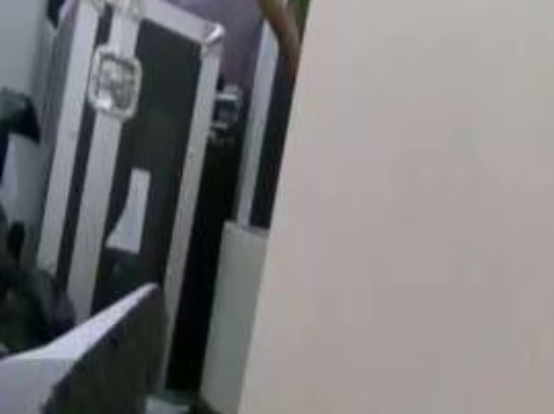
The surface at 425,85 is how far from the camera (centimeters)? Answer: Approx. 59.9 cm.
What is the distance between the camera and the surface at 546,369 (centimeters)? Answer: Approx. 43.3 cm.
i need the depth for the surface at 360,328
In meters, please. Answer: Approx. 0.611 m.
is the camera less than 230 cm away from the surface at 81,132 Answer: Yes.
